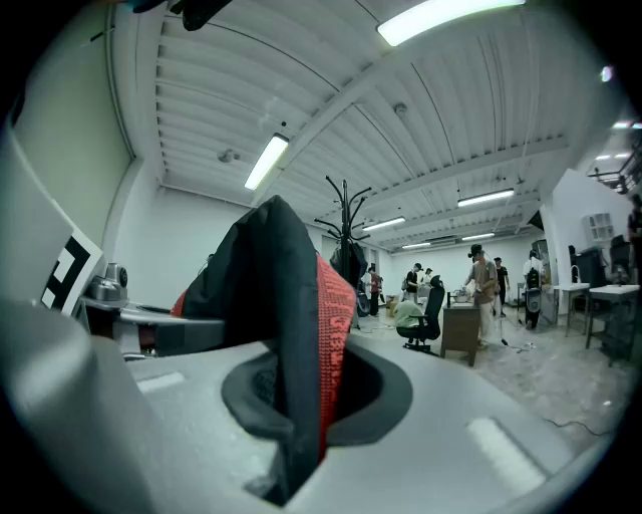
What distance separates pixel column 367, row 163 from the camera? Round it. roughly 2.1 metres
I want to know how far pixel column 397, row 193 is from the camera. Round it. roughly 2.5 metres
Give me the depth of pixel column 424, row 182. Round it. roughly 2.2 metres
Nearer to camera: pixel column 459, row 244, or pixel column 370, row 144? pixel column 370, row 144
